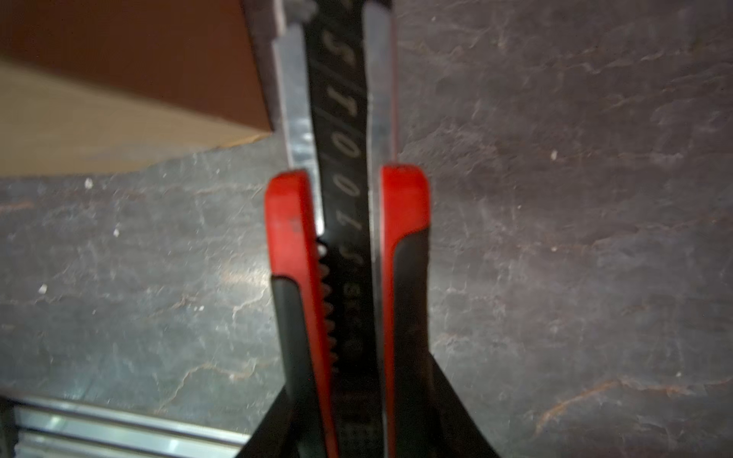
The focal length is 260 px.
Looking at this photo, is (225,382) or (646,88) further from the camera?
(225,382)

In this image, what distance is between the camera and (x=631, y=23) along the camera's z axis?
0.540ft

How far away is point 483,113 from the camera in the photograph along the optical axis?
182 mm

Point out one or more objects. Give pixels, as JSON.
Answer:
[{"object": "red-and-black utility knife", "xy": [344, 237]}]

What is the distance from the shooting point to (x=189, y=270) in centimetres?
22.6

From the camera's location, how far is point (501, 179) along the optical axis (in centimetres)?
18.9

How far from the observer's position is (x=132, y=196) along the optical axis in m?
0.218

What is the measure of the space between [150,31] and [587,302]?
0.305 metres

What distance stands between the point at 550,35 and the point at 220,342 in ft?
1.125

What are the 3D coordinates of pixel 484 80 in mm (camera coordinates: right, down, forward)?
(85, -92, 178)

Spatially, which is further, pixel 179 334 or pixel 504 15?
pixel 179 334

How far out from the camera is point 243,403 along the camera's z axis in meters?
0.247

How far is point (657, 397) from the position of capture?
20.8 cm

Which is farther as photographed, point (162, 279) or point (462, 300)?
point (162, 279)

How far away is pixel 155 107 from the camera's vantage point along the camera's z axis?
0.340 ft

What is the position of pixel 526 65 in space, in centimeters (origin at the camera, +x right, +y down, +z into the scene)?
(11.2, -9.9, 17.4)

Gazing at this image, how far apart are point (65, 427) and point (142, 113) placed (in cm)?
37.4

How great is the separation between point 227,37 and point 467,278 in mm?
228
